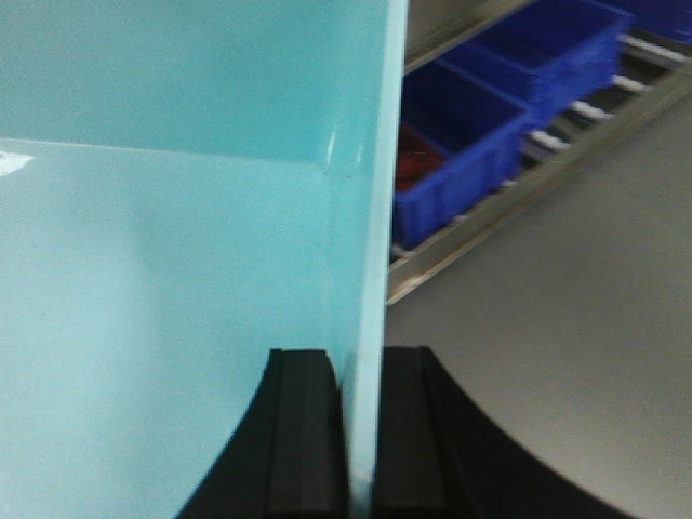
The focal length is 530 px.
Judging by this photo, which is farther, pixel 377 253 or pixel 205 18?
pixel 205 18

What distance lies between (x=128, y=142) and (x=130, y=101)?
0.064ft

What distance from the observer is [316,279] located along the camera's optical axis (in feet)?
0.73

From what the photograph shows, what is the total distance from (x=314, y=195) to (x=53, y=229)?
105mm

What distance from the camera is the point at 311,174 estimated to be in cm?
24.2

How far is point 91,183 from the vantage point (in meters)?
0.23

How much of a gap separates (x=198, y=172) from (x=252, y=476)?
0.581ft

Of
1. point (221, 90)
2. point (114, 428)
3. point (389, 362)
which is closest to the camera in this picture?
point (389, 362)

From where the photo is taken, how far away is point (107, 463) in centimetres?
17.8

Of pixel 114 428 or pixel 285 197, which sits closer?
pixel 114 428

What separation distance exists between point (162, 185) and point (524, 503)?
0.656 ft

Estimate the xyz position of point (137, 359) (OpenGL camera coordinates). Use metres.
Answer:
(-0.076, -0.043, -0.198)

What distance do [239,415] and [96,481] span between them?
0.05 meters

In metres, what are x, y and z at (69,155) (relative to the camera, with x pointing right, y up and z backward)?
(-0.119, 0.037, -0.233)

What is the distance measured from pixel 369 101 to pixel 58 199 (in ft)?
0.47

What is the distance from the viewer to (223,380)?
0.647 feet

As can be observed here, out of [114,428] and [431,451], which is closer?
[431,451]

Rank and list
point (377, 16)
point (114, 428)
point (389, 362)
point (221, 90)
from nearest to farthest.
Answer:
point (389, 362) → point (377, 16) → point (114, 428) → point (221, 90)

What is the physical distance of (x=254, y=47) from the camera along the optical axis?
20.7cm

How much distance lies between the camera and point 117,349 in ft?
0.65

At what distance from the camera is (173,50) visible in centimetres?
21.0

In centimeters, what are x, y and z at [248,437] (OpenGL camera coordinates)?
(-1.6, -3.1, -8.5)

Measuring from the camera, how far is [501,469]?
73 mm
